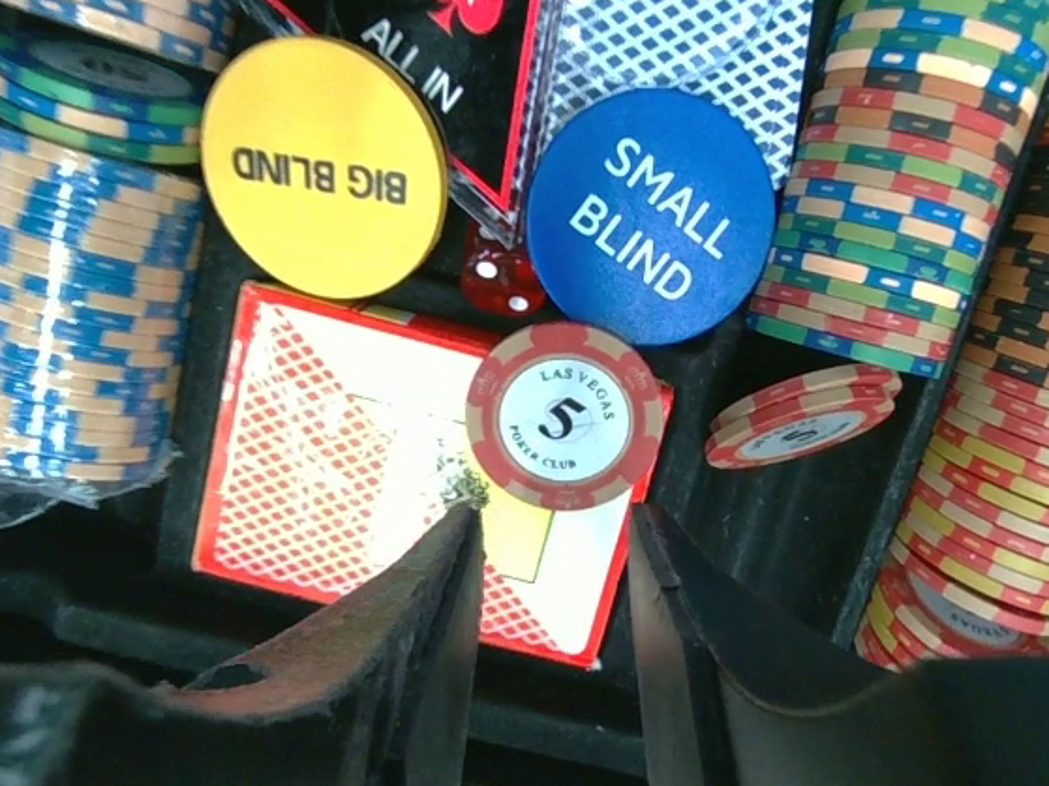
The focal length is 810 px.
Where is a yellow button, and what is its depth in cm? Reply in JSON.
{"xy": [323, 141], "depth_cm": 14.7}
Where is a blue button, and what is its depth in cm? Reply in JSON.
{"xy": [648, 211], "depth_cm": 15.4}
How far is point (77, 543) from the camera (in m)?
0.18
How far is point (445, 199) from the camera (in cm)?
14.9
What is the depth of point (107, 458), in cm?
15.7
